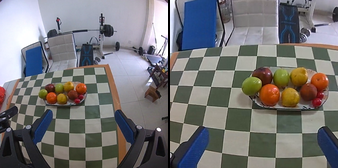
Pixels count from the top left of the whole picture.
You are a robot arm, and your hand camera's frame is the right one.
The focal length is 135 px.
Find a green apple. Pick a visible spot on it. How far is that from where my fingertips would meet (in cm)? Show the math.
Where the fingertips would meet: pixel (262, 123), depth ~ 13.1 cm
Green apple: pixel (281, 77), depth ~ 41.5 cm
Ahead = object depth - fingertip depth = 41.5 - 13.1 = 28.4 cm
Right of the fingertips ~ 5.8 cm
Down from the fingertips ~ -6.8 cm
Total distance = sqrt(ahead**2 + right**2 + down**2) = sqrt(28.4**2 + 5.8**2 + (-6.8)**2) = 29.8 cm
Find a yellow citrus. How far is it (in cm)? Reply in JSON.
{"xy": [298, 76], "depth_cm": 40.9}
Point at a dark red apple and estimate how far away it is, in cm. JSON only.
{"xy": [262, 75], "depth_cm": 40.6}
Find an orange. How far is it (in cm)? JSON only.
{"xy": [319, 81], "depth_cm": 40.2}
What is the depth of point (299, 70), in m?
0.41
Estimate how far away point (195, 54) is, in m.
0.55
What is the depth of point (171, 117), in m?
0.41
